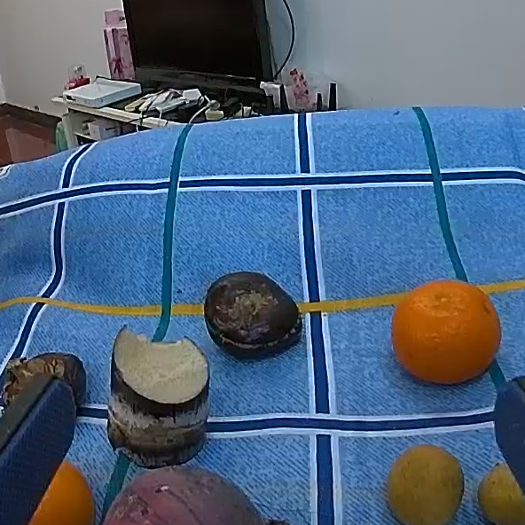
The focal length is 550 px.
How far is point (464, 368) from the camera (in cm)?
22.5
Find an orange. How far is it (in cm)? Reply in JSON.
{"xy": [445, 331], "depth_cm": 22.6}
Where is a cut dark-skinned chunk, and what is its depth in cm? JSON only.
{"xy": [159, 397], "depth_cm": 20.6}
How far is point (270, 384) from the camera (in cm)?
25.2
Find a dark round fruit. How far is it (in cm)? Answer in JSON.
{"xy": [252, 313], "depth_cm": 27.2}
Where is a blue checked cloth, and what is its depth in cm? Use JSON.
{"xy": [365, 220], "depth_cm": 33.1}
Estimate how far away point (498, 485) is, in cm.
15.5
